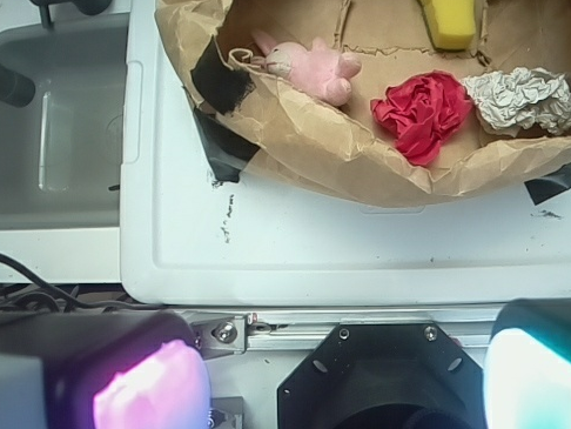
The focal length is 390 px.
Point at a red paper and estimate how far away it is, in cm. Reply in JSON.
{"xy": [422, 112], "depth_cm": 24.0}
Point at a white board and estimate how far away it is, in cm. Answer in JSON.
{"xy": [387, 247], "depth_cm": 28.1}
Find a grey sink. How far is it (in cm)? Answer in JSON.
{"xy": [46, 136], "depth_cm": 31.9}
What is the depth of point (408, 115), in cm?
26.1
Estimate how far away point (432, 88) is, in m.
0.24
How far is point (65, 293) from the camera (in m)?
0.29
